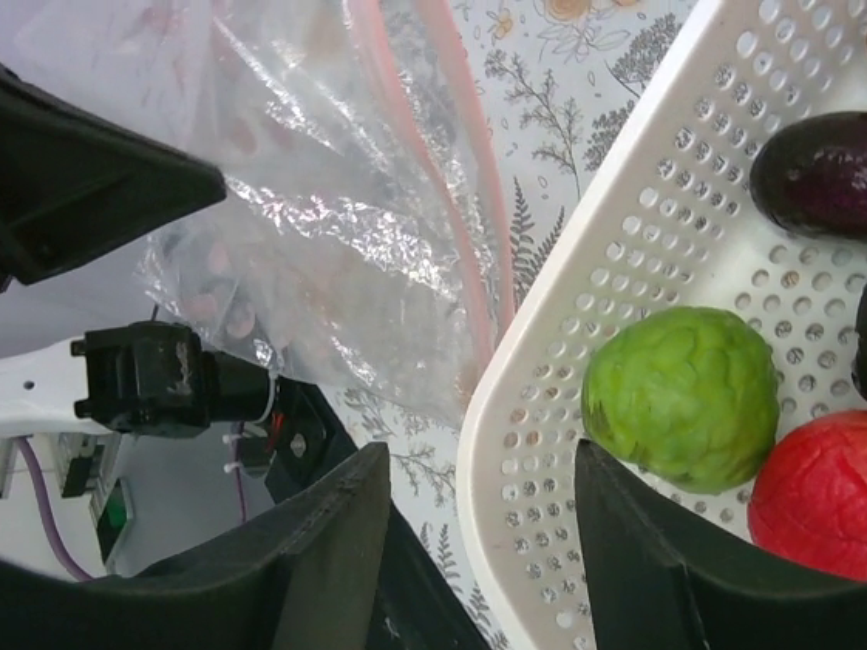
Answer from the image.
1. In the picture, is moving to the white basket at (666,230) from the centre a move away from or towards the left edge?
away from
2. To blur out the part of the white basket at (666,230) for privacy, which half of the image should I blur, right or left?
right
